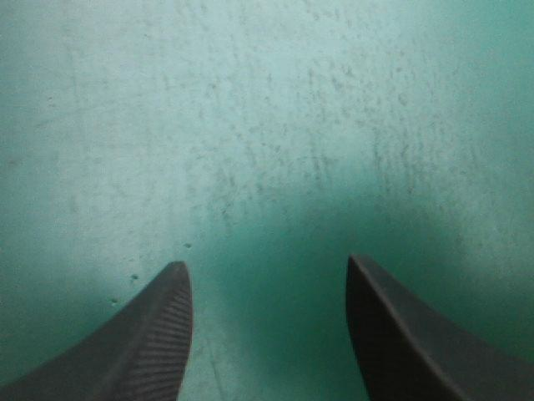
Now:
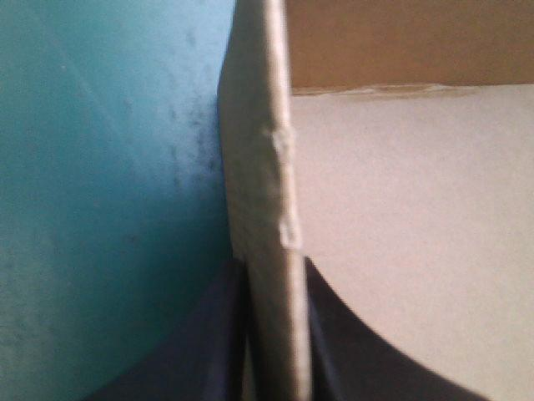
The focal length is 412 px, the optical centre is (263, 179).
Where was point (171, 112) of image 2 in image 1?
[249, 38]
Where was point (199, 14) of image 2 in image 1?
out of view
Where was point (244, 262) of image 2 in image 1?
on the gripper
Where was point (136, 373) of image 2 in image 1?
on the gripper
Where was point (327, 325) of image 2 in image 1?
on the gripper
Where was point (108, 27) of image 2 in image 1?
out of view
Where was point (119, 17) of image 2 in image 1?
out of view
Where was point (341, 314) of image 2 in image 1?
on the gripper
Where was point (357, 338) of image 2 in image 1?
on the gripper
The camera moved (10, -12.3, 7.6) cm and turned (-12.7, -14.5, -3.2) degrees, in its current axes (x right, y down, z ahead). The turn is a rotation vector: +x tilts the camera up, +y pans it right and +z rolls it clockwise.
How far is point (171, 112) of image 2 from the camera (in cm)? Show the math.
Match in image 1: (249, 38)
Lens distortion: small
With the camera's turn undone = (249, 38) rotated by (12.7, 14.5, 3.2) degrees = (372, -78)
Disparity in x = 372 - 171 = 201 px
Pixels from centre = 372 - 263 = 109 px
Depth = (focal length * move right - pixels from centre * move ahead) / disparity = (412 * 10 - 109 * 7.6) / 201 = (4120 - 828.4) / 201 = 3291.6 / 201 = 16.4 cm
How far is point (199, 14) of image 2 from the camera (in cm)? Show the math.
Match in image 1: out of view, so can't triangulate
Depth: about 16.7 cm
